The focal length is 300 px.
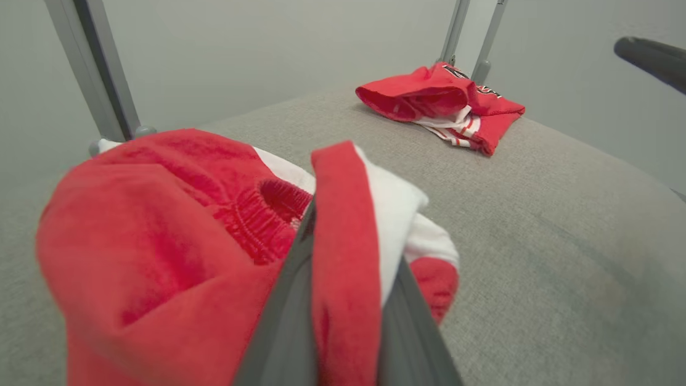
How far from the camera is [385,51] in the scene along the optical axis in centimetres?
88.3

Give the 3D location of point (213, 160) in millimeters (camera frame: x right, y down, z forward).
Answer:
(-91, -23, 215)

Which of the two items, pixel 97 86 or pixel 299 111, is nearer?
pixel 299 111

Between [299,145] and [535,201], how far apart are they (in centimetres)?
22.6

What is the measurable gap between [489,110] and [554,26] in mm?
874

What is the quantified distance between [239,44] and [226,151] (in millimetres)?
456

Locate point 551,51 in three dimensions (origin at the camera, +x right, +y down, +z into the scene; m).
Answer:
(0.721, -0.488, 0.978)

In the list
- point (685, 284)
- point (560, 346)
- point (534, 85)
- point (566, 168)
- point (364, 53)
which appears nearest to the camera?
point (560, 346)

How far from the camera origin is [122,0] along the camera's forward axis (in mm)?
424

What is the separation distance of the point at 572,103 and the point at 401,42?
0.642m

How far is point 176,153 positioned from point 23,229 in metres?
0.108

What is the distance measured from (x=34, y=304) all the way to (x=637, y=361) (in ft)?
1.140

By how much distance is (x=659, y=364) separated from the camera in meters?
0.178

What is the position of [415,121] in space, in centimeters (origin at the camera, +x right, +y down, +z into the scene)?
(8.7, -8.4, 35.1)

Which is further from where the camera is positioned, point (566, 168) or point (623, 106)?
point (623, 106)

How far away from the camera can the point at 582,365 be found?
172 millimetres

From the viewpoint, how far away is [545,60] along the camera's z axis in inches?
39.50

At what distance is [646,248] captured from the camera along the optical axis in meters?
0.248

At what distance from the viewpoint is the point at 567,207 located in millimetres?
273

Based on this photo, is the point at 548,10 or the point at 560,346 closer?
the point at 560,346

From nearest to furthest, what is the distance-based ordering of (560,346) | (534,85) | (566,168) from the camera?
(560,346)
(566,168)
(534,85)

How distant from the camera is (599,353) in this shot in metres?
0.178

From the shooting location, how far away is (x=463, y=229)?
0.763 ft
